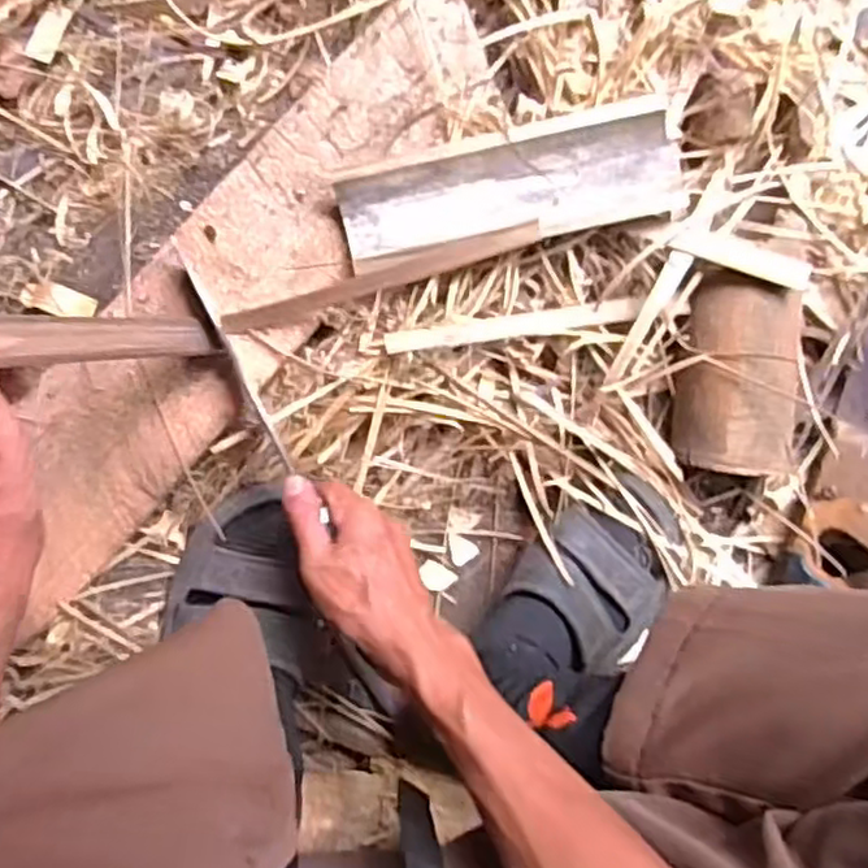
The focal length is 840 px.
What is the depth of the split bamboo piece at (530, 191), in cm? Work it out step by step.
Opposite edges: (340, 219), (679, 151)
Actual span ≈ 23.8 cm
Span in the image = √((679 − 340)² + (219 − 151)²) = 346 px
Distance from the camera = focal length × actual span / span in the image = 840 × 23.8 / 346 = 57.8 cm
